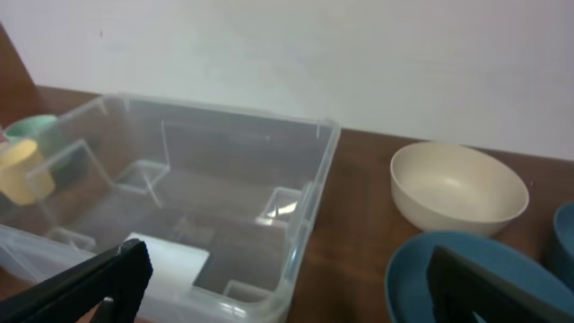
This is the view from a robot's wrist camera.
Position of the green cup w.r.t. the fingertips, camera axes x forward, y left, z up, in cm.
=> 29.3, 31.9, 6.5
